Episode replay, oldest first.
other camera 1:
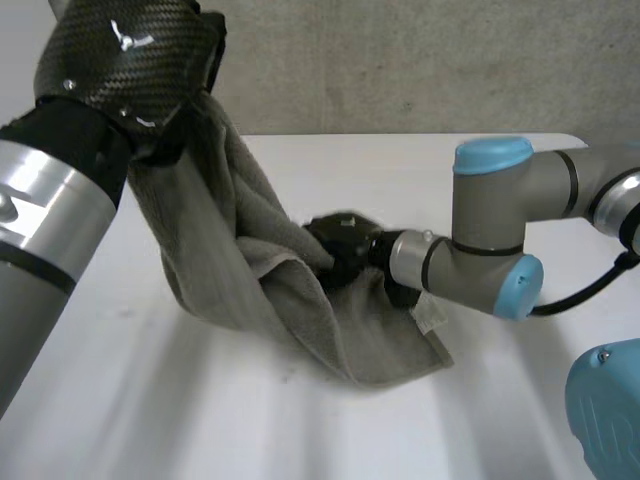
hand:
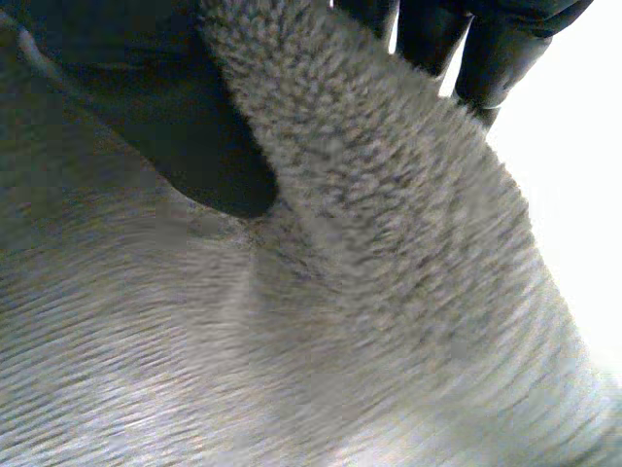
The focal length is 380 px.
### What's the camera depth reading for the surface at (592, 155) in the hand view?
about 18.3 inches

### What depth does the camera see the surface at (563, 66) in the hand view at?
about 20.7 inches

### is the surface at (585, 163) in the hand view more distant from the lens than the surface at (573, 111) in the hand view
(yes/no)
no

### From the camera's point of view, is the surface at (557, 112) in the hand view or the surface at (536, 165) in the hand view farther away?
the surface at (557, 112) in the hand view

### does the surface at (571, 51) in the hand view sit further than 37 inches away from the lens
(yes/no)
no

